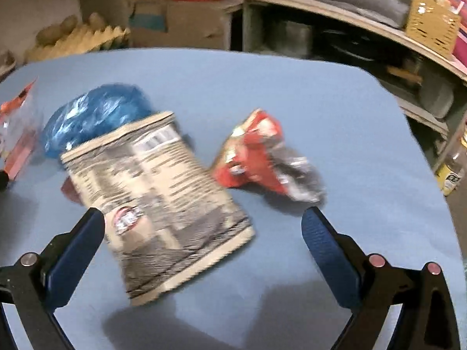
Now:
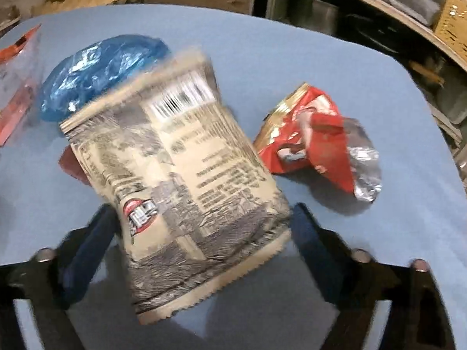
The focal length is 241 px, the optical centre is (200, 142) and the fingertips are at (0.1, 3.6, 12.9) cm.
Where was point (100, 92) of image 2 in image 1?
[90, 135]
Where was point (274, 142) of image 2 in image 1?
[231, 161]
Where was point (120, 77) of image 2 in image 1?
[104, 121]
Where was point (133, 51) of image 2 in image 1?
[113, 99]
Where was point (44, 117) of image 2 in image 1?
[47, 155]
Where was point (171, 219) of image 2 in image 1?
[153, 218]
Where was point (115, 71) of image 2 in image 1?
[100, 117]
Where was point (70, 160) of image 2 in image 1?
[69, 187]
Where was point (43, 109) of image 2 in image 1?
[46, 149]
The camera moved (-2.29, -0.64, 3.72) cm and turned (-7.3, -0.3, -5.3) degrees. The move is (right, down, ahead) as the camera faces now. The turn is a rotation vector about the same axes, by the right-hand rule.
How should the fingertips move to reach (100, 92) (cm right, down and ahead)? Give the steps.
In image 1: (90, 135)
Lens distortion: small
Corrected for the turn = (90, 135) rotated by (7.3, 0.3, 5.3) degrees = (92, 94)
Parallax in x = 92 - 100 = -8 px, too small to triangulate
Depth by eye ≈ 13.8 cm
Right of the camera ≈ -6.1 cm
Down from the camera ≈ -3.1 cm
Offset = (right, down, depth) - fingertips = (-6.1, -3.1, 13.8) - (0.1, 3.6, 12.9) = (-6.2, -6.7, 0.9) cm
Between the fingers? no
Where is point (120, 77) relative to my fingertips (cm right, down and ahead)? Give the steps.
In image 1: (104, 121)
Lens distortion: too large to triangulate
Depth by eye ≈ 13.7 cm
Right of the camera ≈ -4.8 cm
Down from the camera ≈ -4.0 cm
Offset = (right, down, depth) - fingertips = (-4.8, -4.0, 13.7) - (0.1, 3.6, 12.9) = (-4.9, -7.6, 0.8) cm
Between the fingers? no
